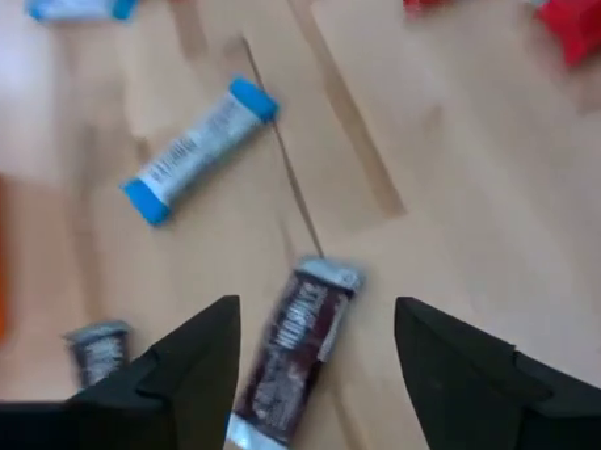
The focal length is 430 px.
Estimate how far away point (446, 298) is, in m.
0.181
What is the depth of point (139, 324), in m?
0.218
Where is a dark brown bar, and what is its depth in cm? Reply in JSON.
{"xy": [293, 344], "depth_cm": 18.3}
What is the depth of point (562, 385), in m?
0.063
